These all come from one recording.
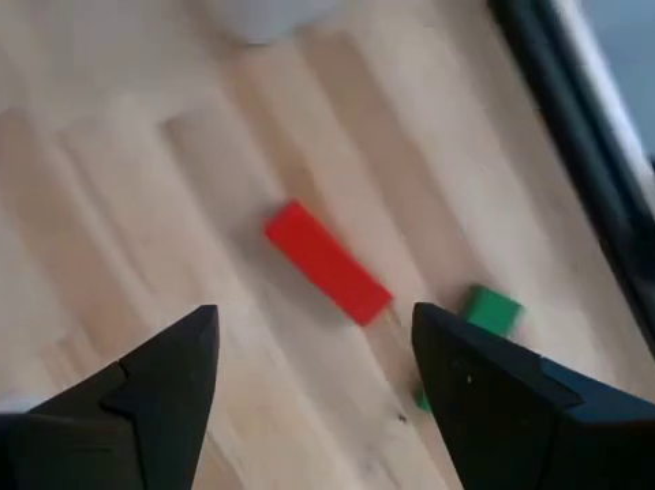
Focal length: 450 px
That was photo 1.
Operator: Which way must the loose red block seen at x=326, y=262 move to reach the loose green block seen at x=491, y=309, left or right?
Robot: right
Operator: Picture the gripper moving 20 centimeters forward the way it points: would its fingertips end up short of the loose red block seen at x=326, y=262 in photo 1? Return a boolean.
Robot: false
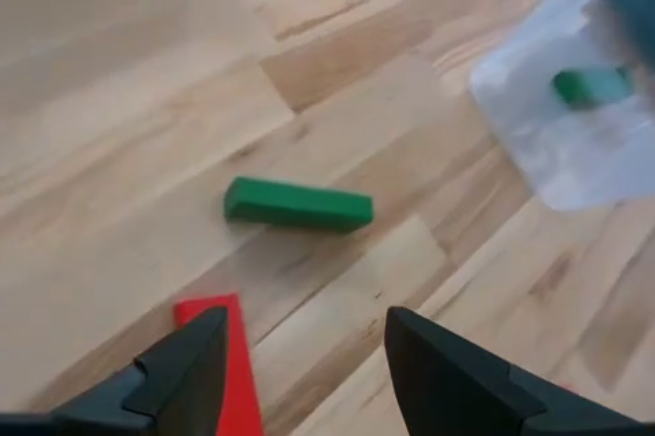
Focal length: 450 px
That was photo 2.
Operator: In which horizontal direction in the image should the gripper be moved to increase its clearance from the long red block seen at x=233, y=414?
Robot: right
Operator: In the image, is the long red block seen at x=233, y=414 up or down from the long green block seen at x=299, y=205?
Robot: down
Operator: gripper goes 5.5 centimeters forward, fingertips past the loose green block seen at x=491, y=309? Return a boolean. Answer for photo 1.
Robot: false
